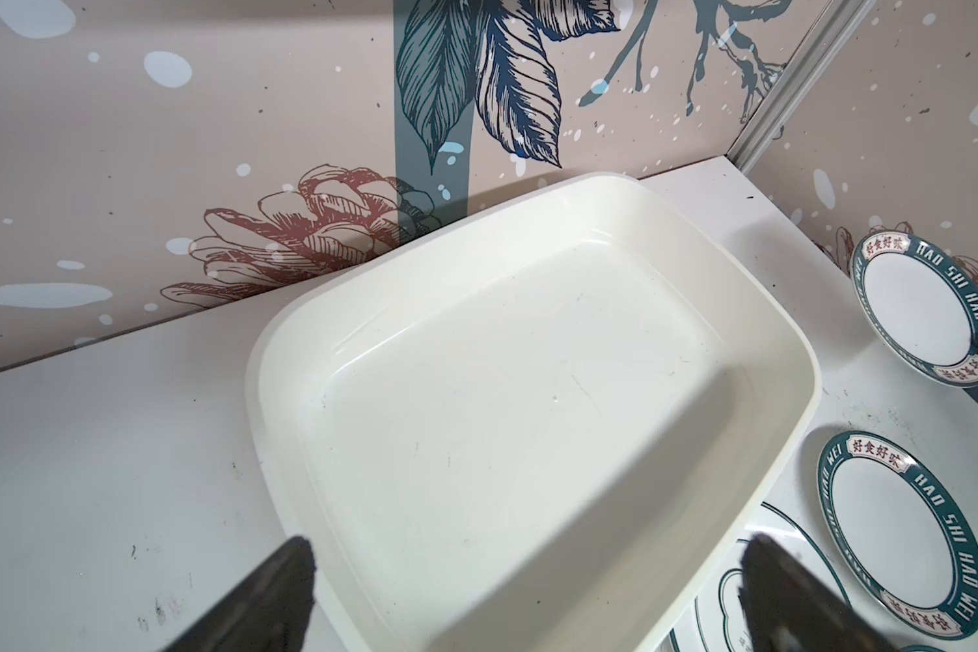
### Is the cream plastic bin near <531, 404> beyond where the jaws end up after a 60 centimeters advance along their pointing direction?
nope

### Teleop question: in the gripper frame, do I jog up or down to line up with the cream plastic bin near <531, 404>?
down

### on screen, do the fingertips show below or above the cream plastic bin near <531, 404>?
below

